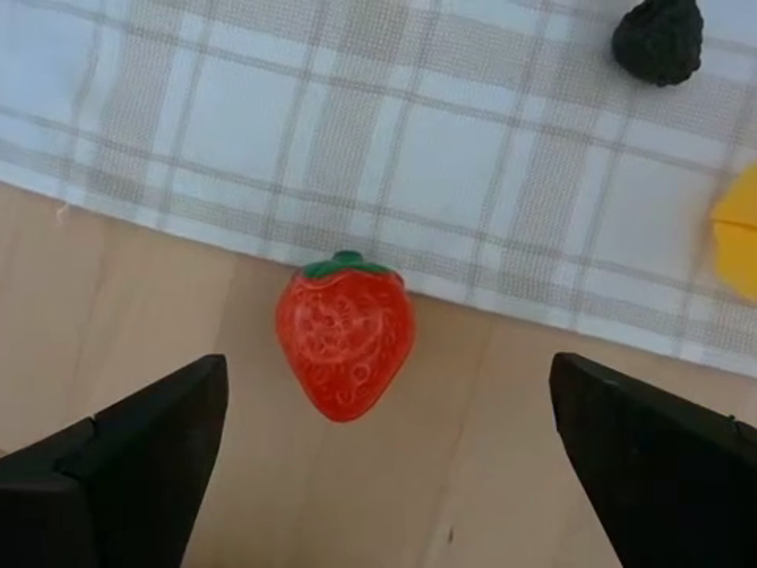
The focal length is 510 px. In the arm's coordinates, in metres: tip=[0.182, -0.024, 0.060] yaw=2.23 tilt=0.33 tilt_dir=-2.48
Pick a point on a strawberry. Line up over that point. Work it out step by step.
Strawberry: pixel (344, 310)
Going straight down, the gripper lands at: (367, 357)
Offset right in the image ≈ -0.007 m
Offset up in the image ≈ 0.013 m
Image right, in the arm's axes = (cos(yaw), sin(yaw)) = (cos(2.23), sin(2.23)) = (-0.612, 0.790)
Image up, in the arm's axes = (-sin(yaw), cos(yaw)) = (-0.790, -0.612)
Move = offset right × image right + offset up × image up = -0.007 × (-0.612, 0.790) + 0.013 × (-0.790, -0.612) = (-0.006, -0.013) m
New position = tip + move = (0.182, -0.024) + (-0.006, -0.013) = (0.176, -0.037) m
Distance to move = √((-0.006)² + (-0.013)²) = 0.014 m
Already lined up (within 0.02 m)? 0.014 < 0.02, so yes
